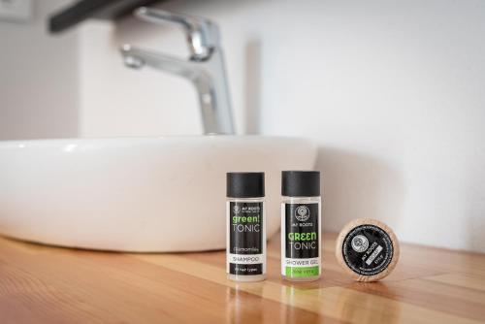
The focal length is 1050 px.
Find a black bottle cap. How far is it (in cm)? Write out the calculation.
Location: (245, 184)
Edge pixels: (227, 184), (264, 183)
Apparent size = √((264 − 227)² + (184 − 183)²) = 37 px
Real size ≈ 2.7 cm
Depth = focal length × real size / apparent size = 1050 × 2.7 / 37 = 76.6 cm
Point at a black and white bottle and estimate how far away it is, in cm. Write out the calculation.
Location: (245, 226)
Edge pixels: (245, 172), (245, 280)
Apparent size = 280 − 172 = 108 px
Real size ≈ 7.9 cm
Depth = focal length × real size / apparent size = 1050 × 7.9 / 108 = 76.8 cm
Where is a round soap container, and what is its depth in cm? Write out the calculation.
Location: (367, 249)
Edge pixels: (343, 227), (391, 272)
Apparent size = √((391 − 343)² + (272 − 227)²) = 66 px
Real size ≈ 4.7 cm
Depth = focal length × real size / apparent size = 1050 × 4.7 / 66 = 74.8 cm
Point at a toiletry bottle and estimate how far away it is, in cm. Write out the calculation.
Location: (301, 225)
Edge pixels: (301, 171), (301, 280)
Apparent size = 280 − 171 = 109 px
Real size ≈ 8.0 cm
Depth = focal length × real size / apparent size = 1050 × 8.0 / 109 = 77.1 cm
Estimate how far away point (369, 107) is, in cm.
97.9
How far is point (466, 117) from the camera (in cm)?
88.1
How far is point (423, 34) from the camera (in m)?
0.922
